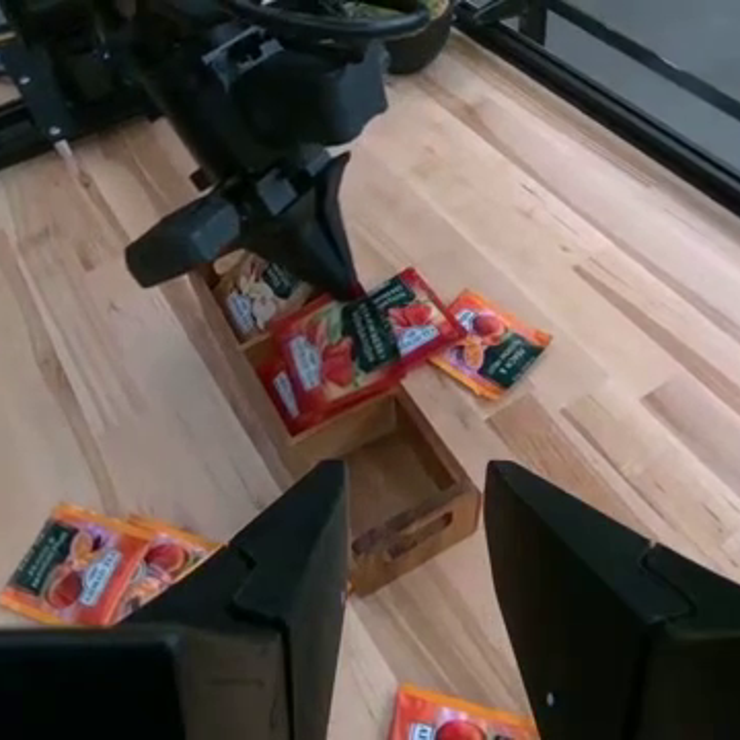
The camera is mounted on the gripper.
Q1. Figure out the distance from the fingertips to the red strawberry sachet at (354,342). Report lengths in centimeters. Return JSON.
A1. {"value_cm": 29.9}

